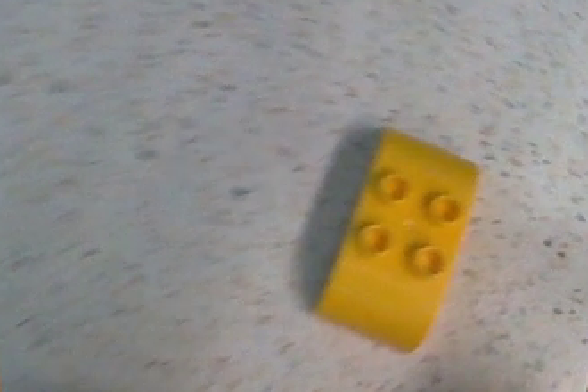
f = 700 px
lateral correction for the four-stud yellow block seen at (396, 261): Right
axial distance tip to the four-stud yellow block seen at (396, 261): 9.0 cm
